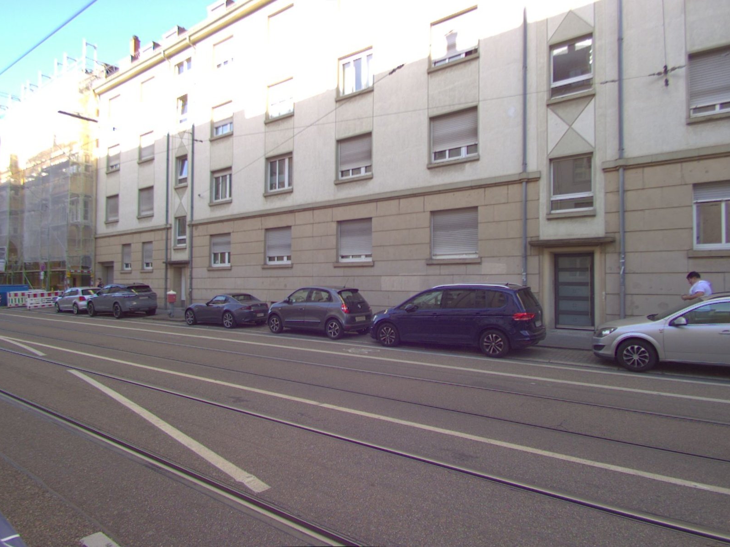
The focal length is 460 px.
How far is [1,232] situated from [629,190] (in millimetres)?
43629

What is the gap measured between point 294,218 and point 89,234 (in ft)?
63.2

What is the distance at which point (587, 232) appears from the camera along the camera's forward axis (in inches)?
519

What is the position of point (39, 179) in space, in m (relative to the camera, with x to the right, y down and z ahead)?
(-23.56, -6.58, 31.37)

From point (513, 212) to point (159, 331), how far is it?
12.2 meters

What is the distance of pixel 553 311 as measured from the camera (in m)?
13.8

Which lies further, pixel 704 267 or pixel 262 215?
pixel 262 215

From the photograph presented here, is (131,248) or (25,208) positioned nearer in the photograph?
(131,248)

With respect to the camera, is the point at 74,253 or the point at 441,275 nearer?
the point at 441,275

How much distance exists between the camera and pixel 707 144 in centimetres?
1176

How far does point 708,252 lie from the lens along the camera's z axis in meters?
11.6

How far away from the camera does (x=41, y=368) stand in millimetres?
7673

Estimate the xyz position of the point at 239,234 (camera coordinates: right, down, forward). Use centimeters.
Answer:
(-603, -183, 2152)

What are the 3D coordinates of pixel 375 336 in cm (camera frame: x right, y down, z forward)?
(27, 164, 1226)

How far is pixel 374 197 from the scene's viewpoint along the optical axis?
17039 millimetres

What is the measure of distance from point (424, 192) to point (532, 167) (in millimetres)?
3547

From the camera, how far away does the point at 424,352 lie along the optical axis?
37.0ft

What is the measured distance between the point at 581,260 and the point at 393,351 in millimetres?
6483

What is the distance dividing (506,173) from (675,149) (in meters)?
4.20

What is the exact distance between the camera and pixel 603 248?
12935 mm

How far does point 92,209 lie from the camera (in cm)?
2979

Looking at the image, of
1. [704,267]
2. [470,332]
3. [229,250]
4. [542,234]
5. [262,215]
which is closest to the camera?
[470,332]

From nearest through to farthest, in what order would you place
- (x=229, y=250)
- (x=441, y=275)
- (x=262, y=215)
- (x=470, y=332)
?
(x=470, y=332)
(x=441, y=275)
(x=262, y=215)
(x=229, y=250)
